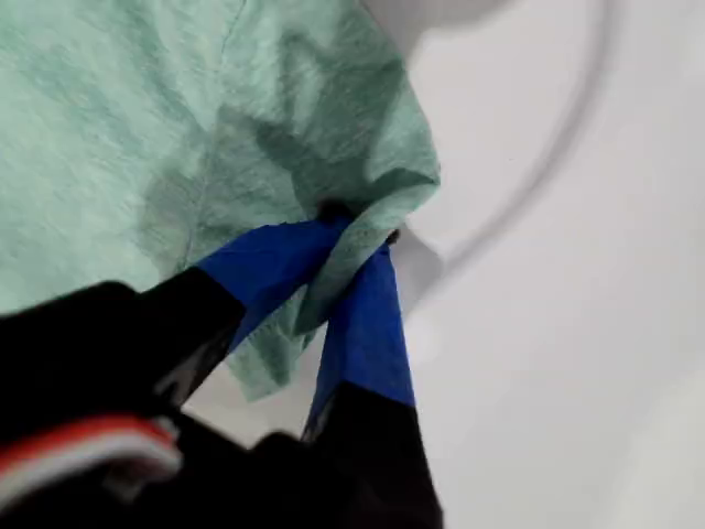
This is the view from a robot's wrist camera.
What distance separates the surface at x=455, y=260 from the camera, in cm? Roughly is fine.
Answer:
I'd say 17 centimetres.
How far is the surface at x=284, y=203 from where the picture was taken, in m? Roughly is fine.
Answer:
Roughly 0.15 metres from the viewpoint.
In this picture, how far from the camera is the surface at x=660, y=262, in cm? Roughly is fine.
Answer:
The camera is 16 centimetres from the surface at x=660, y=262.
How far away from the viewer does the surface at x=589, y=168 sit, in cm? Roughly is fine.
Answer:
The camera is 15 centimetres from the surface at x=589, y=168.
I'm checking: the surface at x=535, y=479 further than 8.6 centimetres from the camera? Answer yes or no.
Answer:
yes
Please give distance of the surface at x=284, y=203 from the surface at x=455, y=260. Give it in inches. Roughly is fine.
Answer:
It comes to 2 inches.
